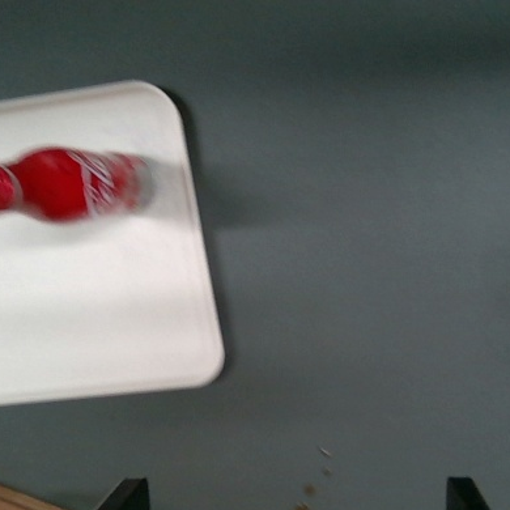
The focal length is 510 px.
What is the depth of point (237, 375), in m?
0.477
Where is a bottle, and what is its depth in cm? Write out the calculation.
Location: (54, 183)
Opposite edges: (47, 148), (47, 220)
Size in the image = 220 - 148 = 72 px
Actual size ≈ 4.5 cm
Distance from the camera = focal length * actual size / size in the image = 510 * 4.5 / 72 = 31.9 cm
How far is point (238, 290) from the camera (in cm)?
45.6
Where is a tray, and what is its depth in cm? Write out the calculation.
Location: (22, 307)
Opposite edges: (34, 97), (63, 397)
Size in the image = sqrt((63 - 34)^2 + (397 - 97)^2) = 301 px
Actual size ≈ 27.4 cm
Distance from the camera = focal length * actual size / size in the image = 510 * 27.4 / 301 = 46.4 cm
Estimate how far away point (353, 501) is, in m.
0.505
